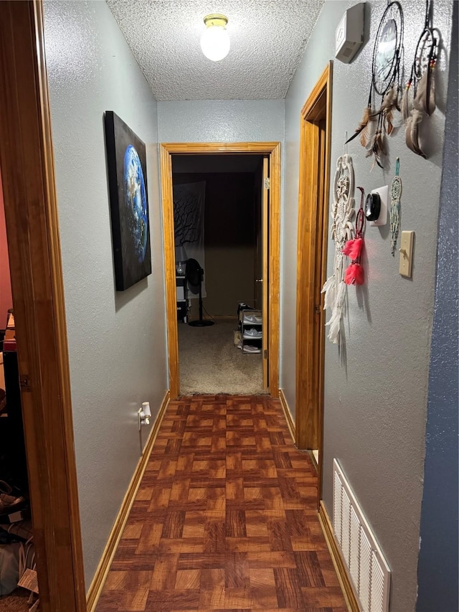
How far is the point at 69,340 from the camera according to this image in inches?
54.9

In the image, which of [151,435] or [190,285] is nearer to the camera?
[151,435]

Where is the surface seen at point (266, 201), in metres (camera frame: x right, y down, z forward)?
(0.30, -0.85, 3.42)

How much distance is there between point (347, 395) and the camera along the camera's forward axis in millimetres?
1580

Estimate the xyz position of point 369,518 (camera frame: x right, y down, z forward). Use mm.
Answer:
(440, 666, 1316)

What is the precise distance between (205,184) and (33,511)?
549 centimetres

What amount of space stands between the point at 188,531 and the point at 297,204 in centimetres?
198

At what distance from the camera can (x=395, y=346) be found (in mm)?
1109

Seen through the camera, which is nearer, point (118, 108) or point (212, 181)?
point (118, 108)

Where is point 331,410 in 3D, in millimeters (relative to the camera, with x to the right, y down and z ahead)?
(444, 455, 1822)

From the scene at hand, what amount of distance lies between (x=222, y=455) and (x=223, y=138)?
2327mm

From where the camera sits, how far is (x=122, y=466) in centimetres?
204

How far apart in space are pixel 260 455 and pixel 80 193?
6.22ft

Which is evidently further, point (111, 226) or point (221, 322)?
point (221, 322)

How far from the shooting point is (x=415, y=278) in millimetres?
977

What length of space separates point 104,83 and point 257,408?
2.48m

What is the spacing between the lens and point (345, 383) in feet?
5.28

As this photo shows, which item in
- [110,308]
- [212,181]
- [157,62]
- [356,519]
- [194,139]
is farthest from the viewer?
[212,181]

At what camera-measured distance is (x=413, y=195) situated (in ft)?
3.25

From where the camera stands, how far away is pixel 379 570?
1.19 meters

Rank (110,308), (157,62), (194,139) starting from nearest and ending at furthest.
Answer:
1. (110,308)
2. (157,62)
3. (194,139)

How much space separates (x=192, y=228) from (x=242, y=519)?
484 cm

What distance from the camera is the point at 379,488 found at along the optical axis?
1.23 metres
